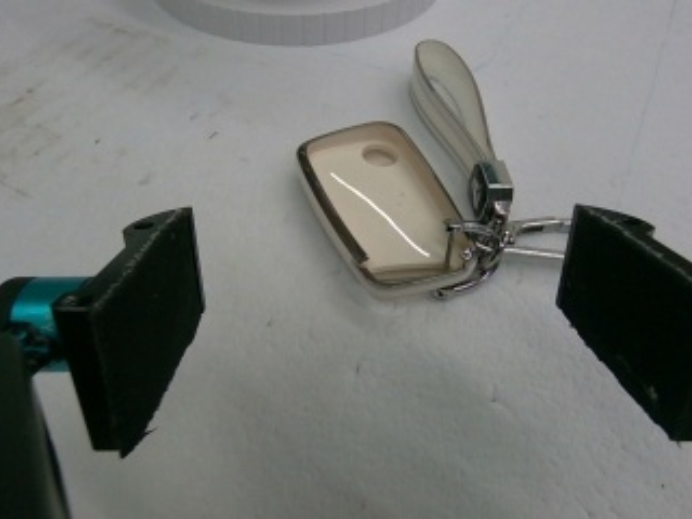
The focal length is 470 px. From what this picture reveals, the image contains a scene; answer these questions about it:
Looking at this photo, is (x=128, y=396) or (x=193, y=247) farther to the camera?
(x=193, y=247)

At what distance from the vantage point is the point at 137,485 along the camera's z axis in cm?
11.2

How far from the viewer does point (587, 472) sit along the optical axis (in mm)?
116

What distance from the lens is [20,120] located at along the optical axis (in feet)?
0.614

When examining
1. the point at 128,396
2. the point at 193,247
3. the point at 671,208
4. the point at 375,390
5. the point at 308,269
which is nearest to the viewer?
the point at 128,396

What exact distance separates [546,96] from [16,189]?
0.704 feet

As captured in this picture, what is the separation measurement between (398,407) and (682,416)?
0.214 ft

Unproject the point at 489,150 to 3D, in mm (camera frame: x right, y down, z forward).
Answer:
(49, -37, 160)

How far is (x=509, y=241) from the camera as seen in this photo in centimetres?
15.4

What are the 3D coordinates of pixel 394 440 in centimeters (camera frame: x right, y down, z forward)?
(1.2, 4.6, 11.9)

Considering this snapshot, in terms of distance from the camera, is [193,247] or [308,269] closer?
[193,247]

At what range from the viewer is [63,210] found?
16.0cm

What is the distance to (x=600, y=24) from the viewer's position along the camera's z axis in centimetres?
24.3

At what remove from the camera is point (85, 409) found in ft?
0.225

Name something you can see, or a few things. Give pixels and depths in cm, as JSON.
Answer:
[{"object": "key fob", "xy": [381, 206], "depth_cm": 15.2}, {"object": "bright metal clasp", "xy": [483, 232], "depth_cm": 13.8}, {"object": "cream loop strap", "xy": [448, 83], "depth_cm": 17.9}]

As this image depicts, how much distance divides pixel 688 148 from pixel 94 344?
0.723ft

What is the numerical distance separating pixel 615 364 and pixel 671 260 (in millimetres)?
23

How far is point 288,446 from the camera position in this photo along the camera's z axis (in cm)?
11.8
